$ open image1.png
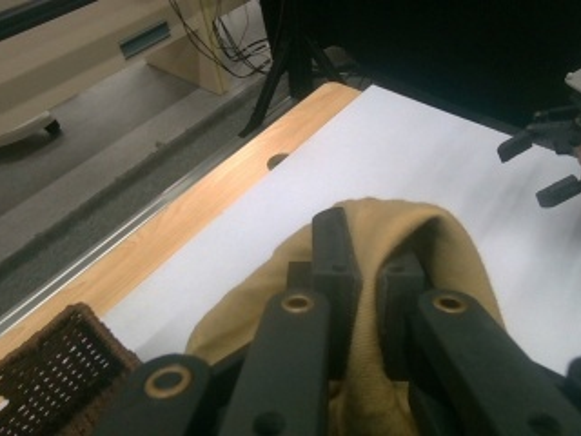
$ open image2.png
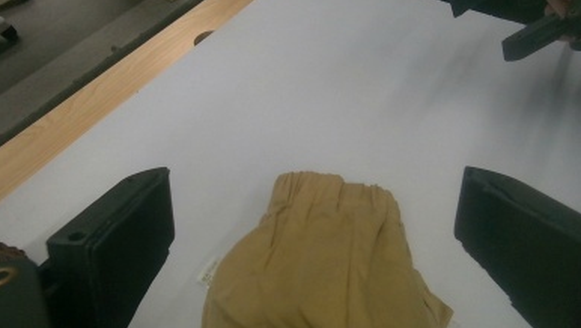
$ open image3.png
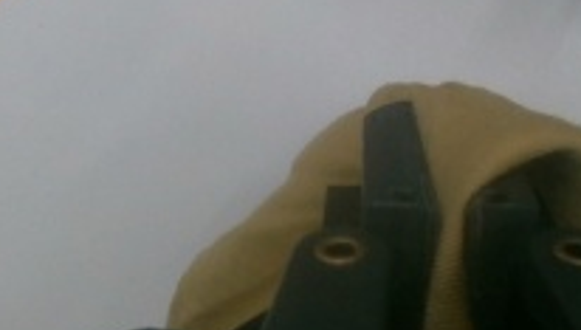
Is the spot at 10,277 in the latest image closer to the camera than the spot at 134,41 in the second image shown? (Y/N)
Y

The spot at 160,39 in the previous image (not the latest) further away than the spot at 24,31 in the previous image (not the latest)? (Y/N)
N

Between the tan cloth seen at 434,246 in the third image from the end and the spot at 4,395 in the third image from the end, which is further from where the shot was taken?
The spot at 4,395 in the third image from the end

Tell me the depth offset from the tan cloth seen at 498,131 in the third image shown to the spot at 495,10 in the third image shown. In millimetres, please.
272 mm

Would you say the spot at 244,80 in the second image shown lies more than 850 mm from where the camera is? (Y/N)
N

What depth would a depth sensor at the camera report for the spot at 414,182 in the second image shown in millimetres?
338 mm

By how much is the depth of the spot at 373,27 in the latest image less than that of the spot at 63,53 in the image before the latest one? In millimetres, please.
1016 mm

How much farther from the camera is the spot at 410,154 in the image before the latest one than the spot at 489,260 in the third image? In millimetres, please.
277 mm

